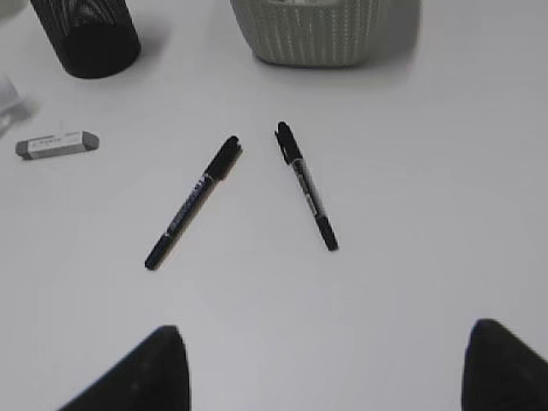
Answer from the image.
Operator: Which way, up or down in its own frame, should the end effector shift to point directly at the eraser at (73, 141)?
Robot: Go down.
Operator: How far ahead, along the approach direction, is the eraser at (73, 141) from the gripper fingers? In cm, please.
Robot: 37.7 cm more.
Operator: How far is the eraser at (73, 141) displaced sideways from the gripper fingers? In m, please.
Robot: Best guess: 0.204 m to the left.
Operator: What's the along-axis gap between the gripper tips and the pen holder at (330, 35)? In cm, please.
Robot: 42.6 cm along the approach axis.
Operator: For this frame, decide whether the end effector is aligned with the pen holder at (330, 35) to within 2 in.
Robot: yes
